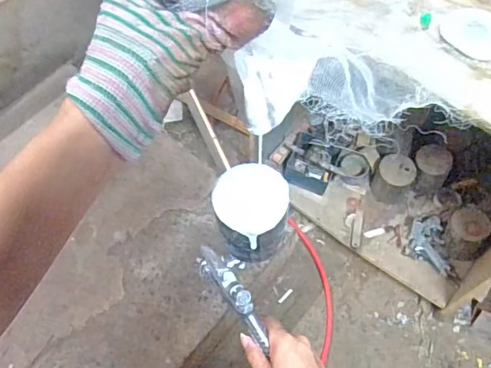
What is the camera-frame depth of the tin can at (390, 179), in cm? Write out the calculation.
Opposite edges: (393, 153), (393, 205)
Physical size across the view ≈ 15.7 cm
Size in the image = 205 - 153 = 52 px
Focal length ≈ 490 px
Depth = focal length * physical size / size in the image = 490 * 15.7 / 52 = 147.9 cm
